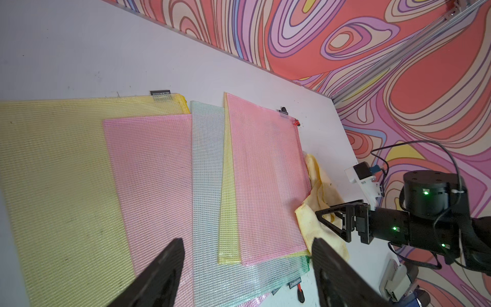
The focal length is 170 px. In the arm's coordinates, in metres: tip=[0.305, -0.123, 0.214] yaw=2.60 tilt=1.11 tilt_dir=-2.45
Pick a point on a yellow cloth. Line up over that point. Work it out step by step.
Yellow cloth: pixel (58, 188)
Going straight down, the gripper lands at: (166, 255)
Error right in the picture ~ -0.136 m
Error up in the picture ~ 0.064 m
Picture right, in the arm's axes = (cos(yaw), sin(yaw)) = (cos(2.60), sin(2.60)) = (-0.857, 0.516)
Picture up, in the arm's axes = (-sin(yaw), cos(yaw)) = (-0.516, -0.857)
Move = error right * picture right + error up * picture up = -0.136 * (-0.857, 0.516) + 0.064 * (-0.516, -0.857) = (0.084, -0.125) m
New position = tip + move = (0.305, -0.123) + (0.084, -0.125) = (0.389, -0.248) m
Distance to move = sqrt(0.084**2 + (-0.125)**2) = 0.151 m
Lined up before moving (within 0.02 m)? 0.151 >= 0.02, so no
